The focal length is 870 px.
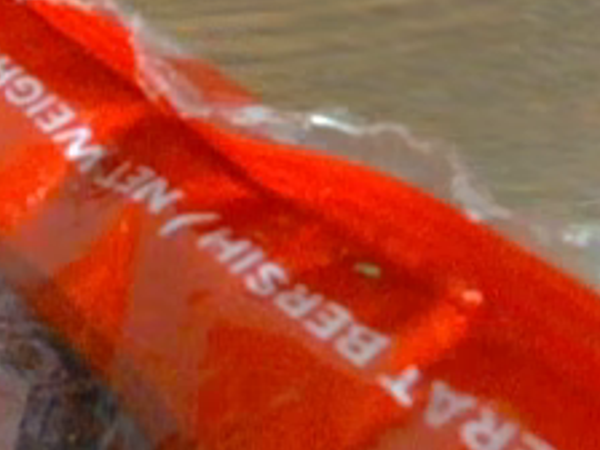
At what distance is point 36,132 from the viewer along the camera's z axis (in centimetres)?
11.5

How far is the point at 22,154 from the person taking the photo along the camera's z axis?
112 mm

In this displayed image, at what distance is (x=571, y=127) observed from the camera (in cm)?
25.0

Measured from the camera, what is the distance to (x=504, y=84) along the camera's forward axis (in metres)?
0.25

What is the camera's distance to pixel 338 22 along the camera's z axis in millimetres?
244

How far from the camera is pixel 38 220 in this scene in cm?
10.4

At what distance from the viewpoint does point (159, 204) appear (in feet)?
0.33

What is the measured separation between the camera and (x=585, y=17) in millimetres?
254

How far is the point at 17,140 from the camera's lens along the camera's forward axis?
0.375 feet
